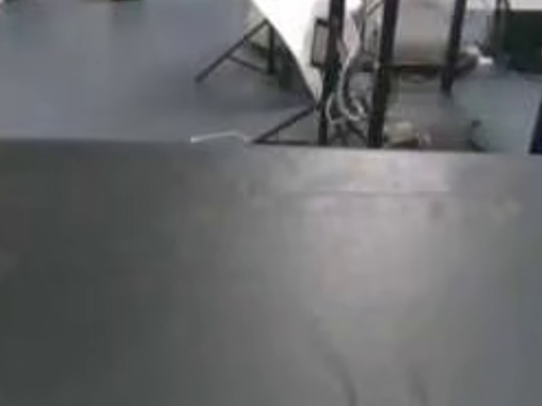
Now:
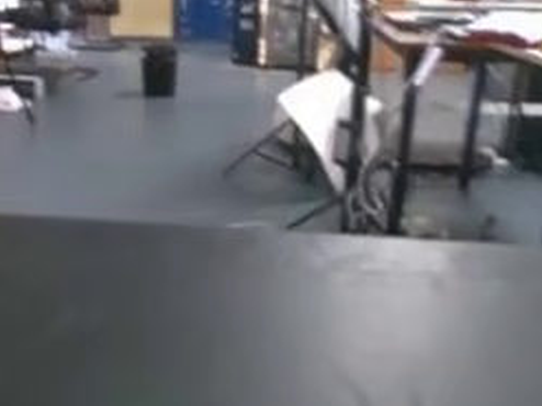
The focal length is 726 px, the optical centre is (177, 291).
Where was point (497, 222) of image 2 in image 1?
[482, 127]
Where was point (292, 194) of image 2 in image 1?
[268, 101]
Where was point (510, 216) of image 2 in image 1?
[496, 119]
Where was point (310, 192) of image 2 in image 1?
[287, 98]
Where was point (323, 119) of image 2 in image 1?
[300, 19]
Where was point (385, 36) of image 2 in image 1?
out of view
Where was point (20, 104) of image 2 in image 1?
out of view
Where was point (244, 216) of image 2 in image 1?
[218, 126]
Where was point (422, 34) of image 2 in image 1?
out of view
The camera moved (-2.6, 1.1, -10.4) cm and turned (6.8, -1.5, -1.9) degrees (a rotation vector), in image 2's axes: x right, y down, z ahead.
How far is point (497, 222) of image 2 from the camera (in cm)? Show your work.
In image 1: (482, 127)
Lens distortion: small
Without the rotation = (482, 127) rotated by (-6.8, 1.5, 1.9) degrees = (503, 225)
Parallax in x = 503 - 497 = 6 px, too small to triangulate
Depth by eye: about 282.5 cm
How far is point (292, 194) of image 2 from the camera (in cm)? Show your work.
In image 1: (268, 101)
Lens distortion: small
Without the rotation = (268, 101) rotated by (-6.8, 1.5, 1.9) degrees = (290, 194)
Parallax in x = 290 - 292 = -2 px, too small to triangulate
Depth by eye: about 319.0 cm
